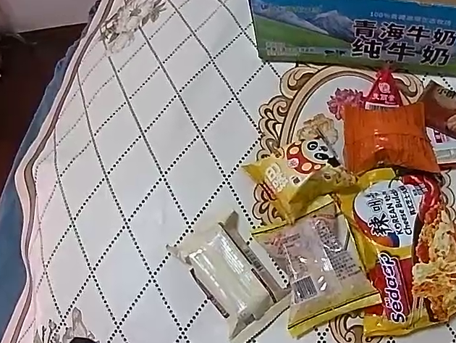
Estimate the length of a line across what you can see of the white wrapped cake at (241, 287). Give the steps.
Physical size ≈ 10.2 cm
Endpoints: (198, 222), (267, 326)
Apparent size = sqrt((267 - 198)^2 + (326 - 222)^2) = 125 px
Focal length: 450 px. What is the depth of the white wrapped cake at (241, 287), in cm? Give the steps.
Distance = focal length * physical size / apparent size = 450 * 10.2 / 125 = 36.7 cm
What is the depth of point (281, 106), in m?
0.408
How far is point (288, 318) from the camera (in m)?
0.339
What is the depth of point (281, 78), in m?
0.420
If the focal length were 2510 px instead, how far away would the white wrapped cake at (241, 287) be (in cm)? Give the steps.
Distance = focal length * physical size / apparent size = 2510 * 10.2 / 125 = 204.8 cm
